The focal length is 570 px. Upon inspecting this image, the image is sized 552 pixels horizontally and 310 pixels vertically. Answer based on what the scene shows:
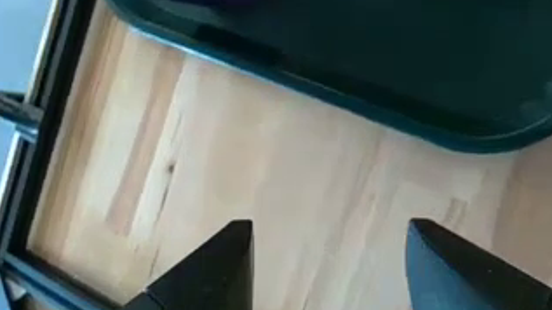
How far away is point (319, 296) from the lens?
375 mm

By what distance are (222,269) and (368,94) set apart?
0.929 feet

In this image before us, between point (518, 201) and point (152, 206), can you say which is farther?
point (152, 206)

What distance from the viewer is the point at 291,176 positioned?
382mm

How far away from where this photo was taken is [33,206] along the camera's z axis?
1.541ft

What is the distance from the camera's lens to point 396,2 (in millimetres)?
352

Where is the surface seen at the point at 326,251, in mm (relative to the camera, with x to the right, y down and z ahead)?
(33, 64, 373)

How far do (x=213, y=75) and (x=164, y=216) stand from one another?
111mm

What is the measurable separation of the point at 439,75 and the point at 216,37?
0.15 m

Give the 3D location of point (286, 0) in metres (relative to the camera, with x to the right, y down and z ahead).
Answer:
(0.007, -0.105, 0.382)

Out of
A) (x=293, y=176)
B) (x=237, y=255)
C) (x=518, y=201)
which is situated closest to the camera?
(x=237, y=255)

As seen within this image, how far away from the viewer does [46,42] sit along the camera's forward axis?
44.2 cm

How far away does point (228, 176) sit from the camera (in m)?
0.40

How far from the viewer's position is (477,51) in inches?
13.06

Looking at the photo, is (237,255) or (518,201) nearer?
(237,255)

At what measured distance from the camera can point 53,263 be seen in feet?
1.53

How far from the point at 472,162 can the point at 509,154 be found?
2.1 centimetres

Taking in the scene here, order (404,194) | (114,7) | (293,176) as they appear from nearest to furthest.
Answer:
1. (404,194)
2. (293,176)
3. (114,7)

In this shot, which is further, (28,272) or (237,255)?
(28,272)

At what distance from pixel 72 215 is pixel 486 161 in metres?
0.32

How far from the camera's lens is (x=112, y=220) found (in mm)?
441

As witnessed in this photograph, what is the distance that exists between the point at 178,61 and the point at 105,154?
96mm

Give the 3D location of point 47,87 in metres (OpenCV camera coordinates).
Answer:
(-0.178, -0.053, 0.443)
